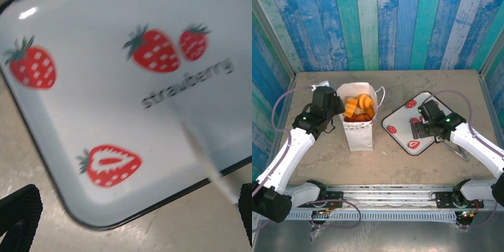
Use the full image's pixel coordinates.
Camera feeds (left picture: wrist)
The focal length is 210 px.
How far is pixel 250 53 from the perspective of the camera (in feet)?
0.727

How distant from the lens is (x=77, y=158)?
23.2 cm

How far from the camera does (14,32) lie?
0.238 meters

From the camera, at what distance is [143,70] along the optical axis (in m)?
0.227

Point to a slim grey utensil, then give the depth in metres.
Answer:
(200, 152), 0.225 metres

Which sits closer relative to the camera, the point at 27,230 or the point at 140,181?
the point at 27,230

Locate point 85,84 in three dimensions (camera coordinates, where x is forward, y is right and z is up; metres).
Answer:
(0.230, -0.044, 0.046)

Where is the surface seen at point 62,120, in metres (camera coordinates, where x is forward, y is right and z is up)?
(0.232, -0.070, 0.006)

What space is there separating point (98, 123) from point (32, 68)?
96 mm

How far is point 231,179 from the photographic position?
22.3cm

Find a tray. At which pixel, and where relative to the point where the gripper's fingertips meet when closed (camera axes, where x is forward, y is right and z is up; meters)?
[99,79], offset (0.134, -0.035, 0.084)

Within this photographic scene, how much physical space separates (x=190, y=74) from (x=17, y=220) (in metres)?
0.206

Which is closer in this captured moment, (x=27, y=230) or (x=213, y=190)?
(x=27, y=230)

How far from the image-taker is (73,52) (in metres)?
0.231

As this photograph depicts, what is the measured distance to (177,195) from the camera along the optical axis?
214mm

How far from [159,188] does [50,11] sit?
23.2 cm

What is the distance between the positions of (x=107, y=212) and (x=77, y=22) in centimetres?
21.5

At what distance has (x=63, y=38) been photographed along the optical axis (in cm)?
23.2
